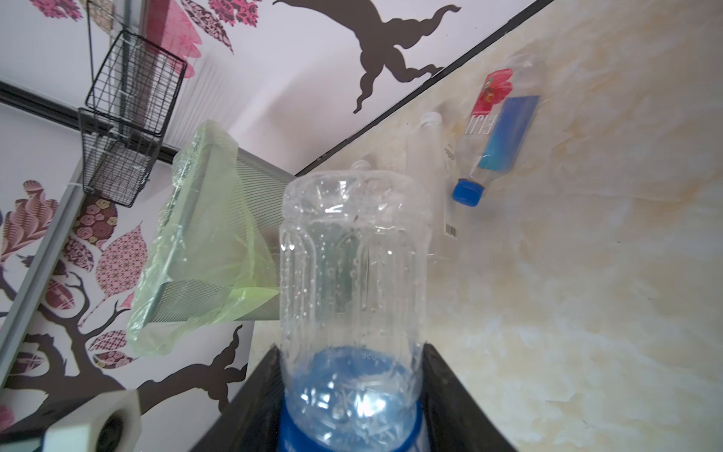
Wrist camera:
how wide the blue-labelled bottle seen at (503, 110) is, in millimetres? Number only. 66
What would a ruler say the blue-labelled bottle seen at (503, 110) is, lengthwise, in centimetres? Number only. 20.9
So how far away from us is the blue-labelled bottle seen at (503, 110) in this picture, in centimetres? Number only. 27.6
